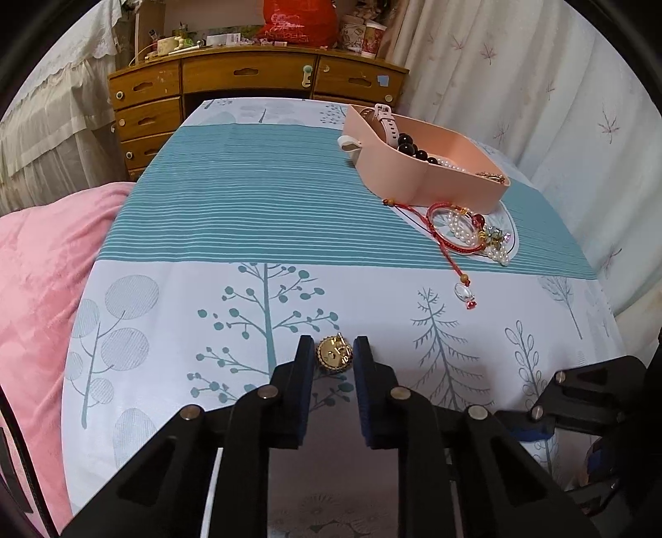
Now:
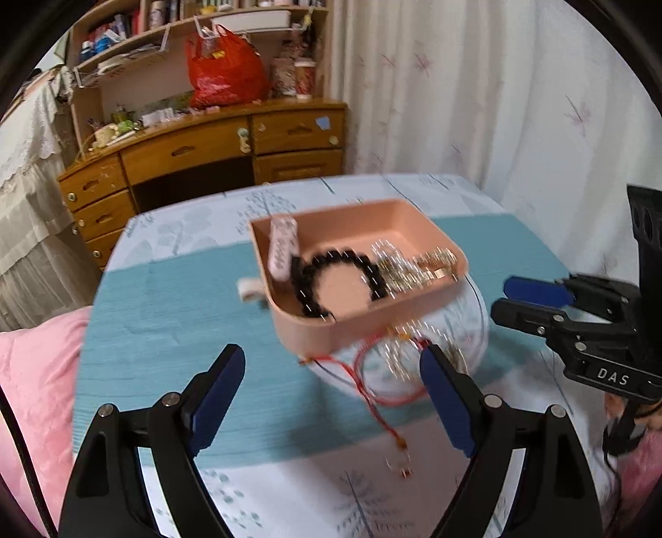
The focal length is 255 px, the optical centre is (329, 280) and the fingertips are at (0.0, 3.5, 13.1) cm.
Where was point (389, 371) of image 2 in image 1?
[451, 231]
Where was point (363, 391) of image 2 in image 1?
[435, 234]
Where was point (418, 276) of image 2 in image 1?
[477, 176]
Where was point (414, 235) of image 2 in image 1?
[467, 162]
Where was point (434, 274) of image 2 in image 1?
[488, 178]
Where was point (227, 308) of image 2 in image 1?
[315, 158]
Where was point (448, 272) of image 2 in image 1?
[498, 180]
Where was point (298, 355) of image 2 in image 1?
[382, 197]
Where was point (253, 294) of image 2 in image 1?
[351, 145]
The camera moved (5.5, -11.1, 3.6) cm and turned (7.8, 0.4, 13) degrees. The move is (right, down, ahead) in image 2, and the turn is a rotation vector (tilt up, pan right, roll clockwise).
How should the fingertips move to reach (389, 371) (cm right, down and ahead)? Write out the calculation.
In image 1: (451, 231)
Lens distortion: too large to triangulate
Estimated depth ≈ 18.4 cm
Right of the camera ≈ 4.6 cm
Down from the camera ≈ 7.0 cm
From the fingertips = (right, down, depth) - fingertips = (4.6, 7.0, 18.4) - (0.0, 3.5, 13.1) = (4.6, 3.5, 5.3) cm
Is that point where the fingertips would close? no
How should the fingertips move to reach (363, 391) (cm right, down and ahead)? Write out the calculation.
In image 1: (435, 234)
Lens distortion: too large to triangulate
Estimated depth ≈ 17.2 cm
Right of the camera ≈ 2.5 cm
Down from the camera ≈ 8.0 cm
From the fingertips = (right, down, depth) - fingertips = (2.5, 8.0, 17.2) - (0.0, 3.5, 13.1) = (2.5, 4.5, 4.1) cm
Is that point where the fingertips would close? no
